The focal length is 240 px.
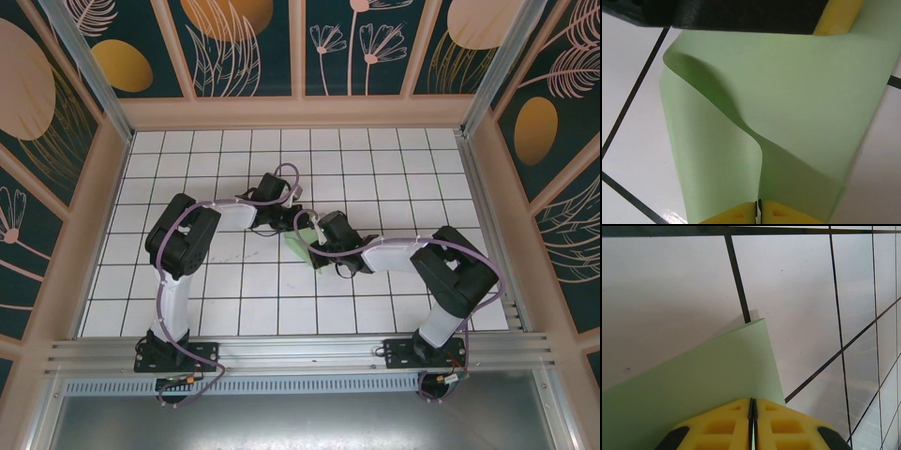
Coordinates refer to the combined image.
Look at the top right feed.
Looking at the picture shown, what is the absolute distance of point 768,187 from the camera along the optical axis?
9.9cm

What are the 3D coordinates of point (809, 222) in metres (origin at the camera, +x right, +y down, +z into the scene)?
(0.017, 0.033, 0.071)

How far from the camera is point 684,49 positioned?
12.6 centimetres

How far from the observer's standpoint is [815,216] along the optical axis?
3.60 inches

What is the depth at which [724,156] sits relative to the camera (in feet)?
0.35

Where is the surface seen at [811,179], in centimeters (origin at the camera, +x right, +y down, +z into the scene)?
(2.4, 2.7, 9.4)

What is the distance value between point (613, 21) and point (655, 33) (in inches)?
1.29

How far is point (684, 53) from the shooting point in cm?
12.6

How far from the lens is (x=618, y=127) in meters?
0.13

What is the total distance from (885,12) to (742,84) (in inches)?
2.59

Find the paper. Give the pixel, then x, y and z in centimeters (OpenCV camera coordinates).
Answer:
(803, 99), at (2.2, -0.5, 10.2)

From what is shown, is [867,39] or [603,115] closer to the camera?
[867,39]

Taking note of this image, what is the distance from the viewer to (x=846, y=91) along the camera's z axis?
0.10 meters

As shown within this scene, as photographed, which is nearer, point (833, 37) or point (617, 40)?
point (833, 37)

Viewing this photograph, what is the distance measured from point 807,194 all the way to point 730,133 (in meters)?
0.04

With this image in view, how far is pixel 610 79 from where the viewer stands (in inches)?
5.44

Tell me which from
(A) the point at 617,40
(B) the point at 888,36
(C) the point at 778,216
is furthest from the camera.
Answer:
(A) the point at 617,40

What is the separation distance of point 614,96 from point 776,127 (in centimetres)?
9.3
